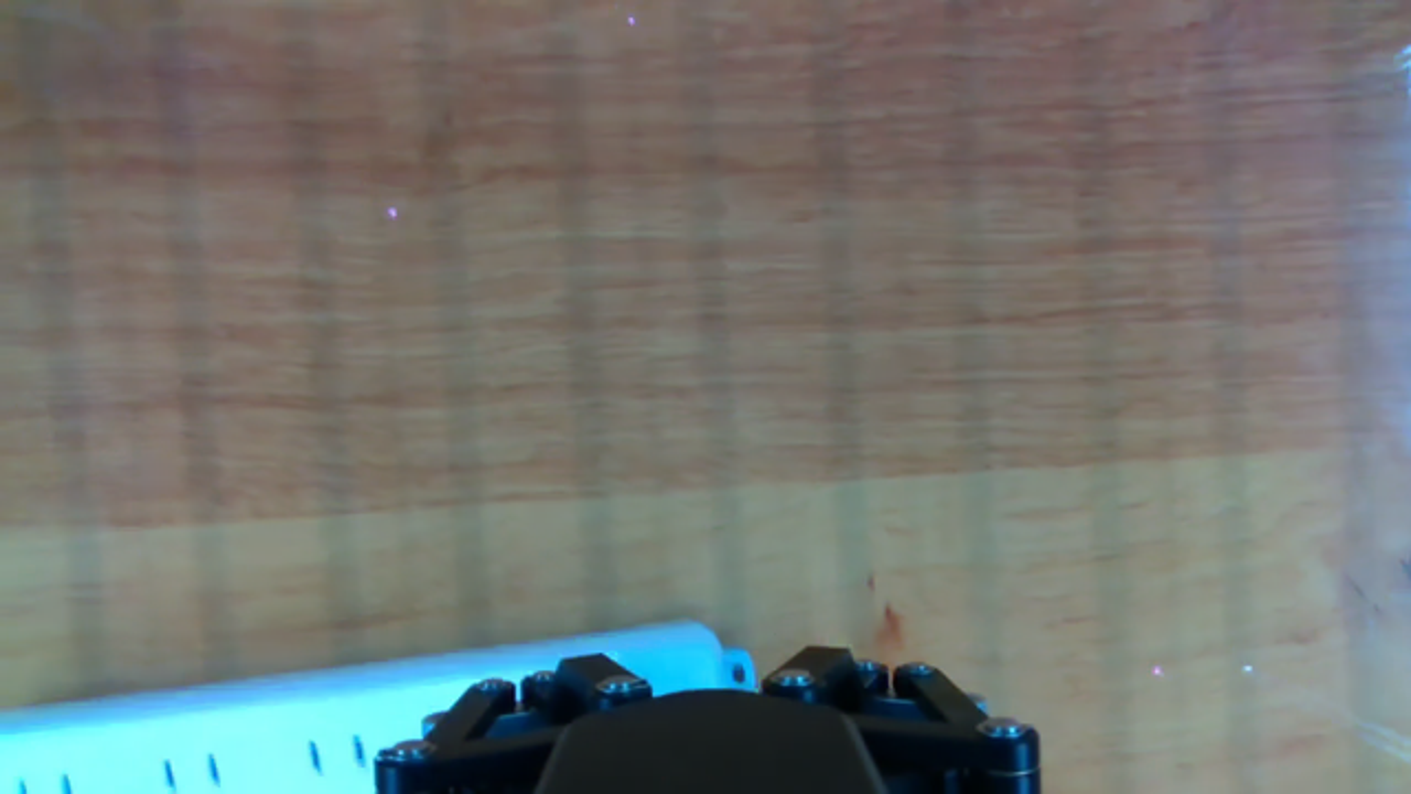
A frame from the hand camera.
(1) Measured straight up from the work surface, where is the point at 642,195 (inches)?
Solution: It's 0.0 in up.
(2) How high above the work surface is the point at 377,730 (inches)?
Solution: It's 1.1 in up.
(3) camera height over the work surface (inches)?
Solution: The camera is at 12.2 in.
